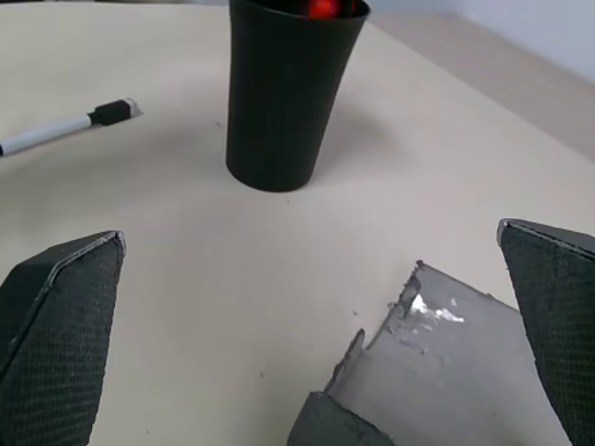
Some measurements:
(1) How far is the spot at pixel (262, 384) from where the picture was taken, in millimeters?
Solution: 226
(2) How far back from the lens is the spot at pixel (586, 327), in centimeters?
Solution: 7.9
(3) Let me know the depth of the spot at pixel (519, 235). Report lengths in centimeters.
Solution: 9.9
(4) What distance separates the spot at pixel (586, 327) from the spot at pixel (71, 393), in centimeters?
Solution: 7.4
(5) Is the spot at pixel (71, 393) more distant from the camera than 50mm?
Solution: Yes
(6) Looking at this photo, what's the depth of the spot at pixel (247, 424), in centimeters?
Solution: 20.9
